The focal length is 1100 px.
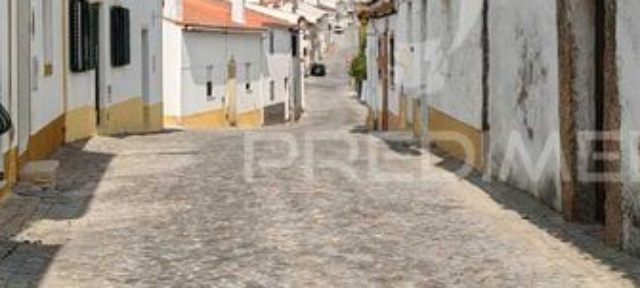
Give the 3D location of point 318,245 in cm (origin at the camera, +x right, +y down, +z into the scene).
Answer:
(0, 74, 817)

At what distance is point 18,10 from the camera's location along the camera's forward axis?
11562 millimetres

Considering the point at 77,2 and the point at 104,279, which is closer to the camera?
the point at 104,279

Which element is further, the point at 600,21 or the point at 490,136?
the point at 490,136

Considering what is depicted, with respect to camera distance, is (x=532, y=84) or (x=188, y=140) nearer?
(x=532, y=84)

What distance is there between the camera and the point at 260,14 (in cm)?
4390

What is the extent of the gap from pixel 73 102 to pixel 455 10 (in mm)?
5605

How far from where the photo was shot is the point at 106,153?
1500cm

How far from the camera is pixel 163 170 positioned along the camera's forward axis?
13069 mm

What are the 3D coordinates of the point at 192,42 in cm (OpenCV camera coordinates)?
(-369, -297, 3278)

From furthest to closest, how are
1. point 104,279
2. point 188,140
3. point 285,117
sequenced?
1. point 285,117
2. point 188,140
3. point 104,279

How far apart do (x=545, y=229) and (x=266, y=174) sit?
15.0 feet

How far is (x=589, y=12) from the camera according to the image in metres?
8.75

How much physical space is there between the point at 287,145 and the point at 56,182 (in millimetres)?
5200

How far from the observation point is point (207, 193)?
36.2 feet

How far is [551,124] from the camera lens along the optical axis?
947 cm

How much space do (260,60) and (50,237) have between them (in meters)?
34.3

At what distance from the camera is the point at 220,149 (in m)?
15.7

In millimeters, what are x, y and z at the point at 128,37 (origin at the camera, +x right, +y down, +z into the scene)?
(-3387, -1933, 20260)

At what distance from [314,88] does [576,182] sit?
5749cm

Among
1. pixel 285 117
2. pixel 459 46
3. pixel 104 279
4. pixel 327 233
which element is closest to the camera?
pixel 104 279

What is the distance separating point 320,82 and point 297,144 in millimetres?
55214

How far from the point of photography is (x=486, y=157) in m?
12.0
